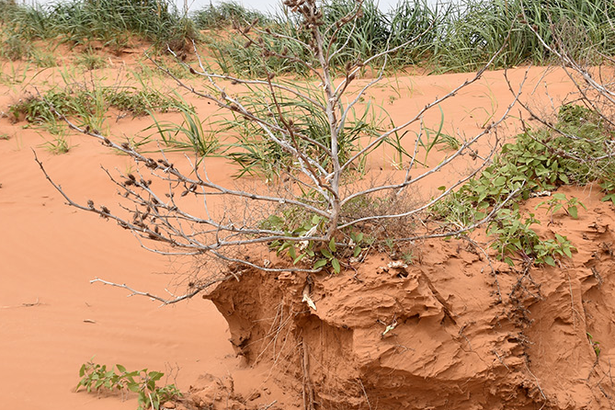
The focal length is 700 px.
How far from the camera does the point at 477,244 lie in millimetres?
3175

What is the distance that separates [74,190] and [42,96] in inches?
71.6

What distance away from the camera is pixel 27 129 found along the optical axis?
7.94 meters

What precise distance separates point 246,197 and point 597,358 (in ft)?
5.83

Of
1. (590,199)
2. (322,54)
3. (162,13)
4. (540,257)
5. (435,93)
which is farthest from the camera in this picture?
(162,13)

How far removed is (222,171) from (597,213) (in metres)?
3.95

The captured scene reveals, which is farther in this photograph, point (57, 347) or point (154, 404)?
point (57, 347)

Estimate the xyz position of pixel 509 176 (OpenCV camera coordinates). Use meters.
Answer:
(1.12, -0.16, 3.78)

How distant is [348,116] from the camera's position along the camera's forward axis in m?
7.36

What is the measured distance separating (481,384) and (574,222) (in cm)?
108

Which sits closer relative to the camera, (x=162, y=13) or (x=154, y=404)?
(x=154, y=404)

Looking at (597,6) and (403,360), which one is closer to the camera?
(403,360)

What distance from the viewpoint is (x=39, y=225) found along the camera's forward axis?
19.4ft

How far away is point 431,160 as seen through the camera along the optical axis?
6.13 metres

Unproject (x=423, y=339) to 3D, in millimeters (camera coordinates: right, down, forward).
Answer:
(483, 556, 2875)

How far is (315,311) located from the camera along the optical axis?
288 cm

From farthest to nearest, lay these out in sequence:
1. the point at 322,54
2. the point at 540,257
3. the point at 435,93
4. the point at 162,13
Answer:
the point at 162,13 > the point at 435,93 > the point at 540,257 > the point at 322,54

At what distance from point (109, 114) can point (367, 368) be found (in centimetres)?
605

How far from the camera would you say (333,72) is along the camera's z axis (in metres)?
9.56

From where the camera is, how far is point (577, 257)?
10.7ft

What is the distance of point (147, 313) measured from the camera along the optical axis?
4.43 meters

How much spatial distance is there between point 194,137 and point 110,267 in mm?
2052

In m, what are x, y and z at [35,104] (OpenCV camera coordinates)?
(-3.02, -1.13, 7.92)
